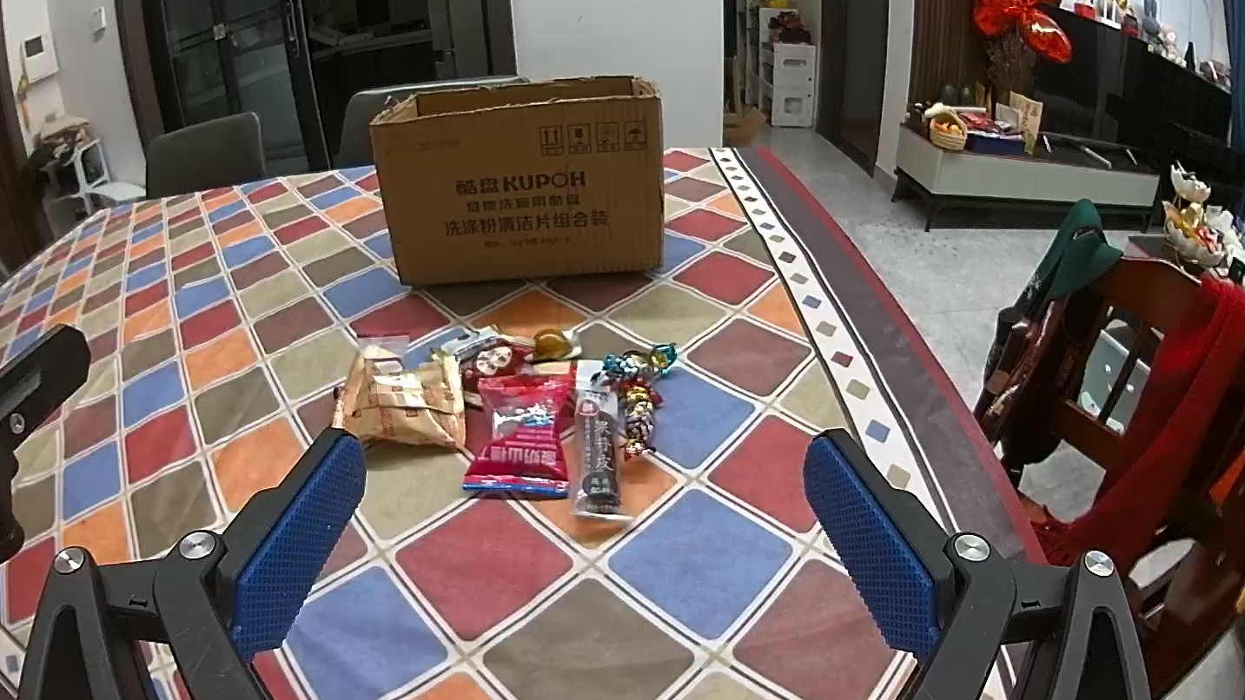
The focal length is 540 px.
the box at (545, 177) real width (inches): 8.9
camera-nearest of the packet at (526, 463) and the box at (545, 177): packet
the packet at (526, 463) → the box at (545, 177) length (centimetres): 22.1
